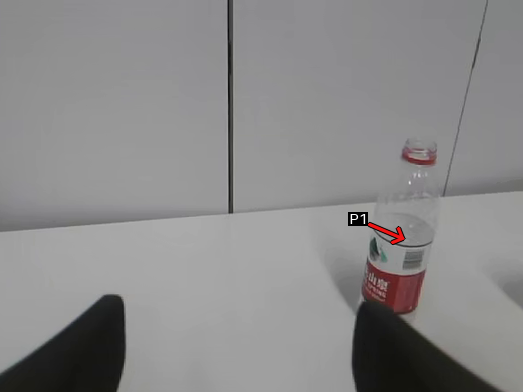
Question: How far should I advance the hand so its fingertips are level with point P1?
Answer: 10.8 inches forward.

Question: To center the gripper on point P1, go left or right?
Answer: Right.

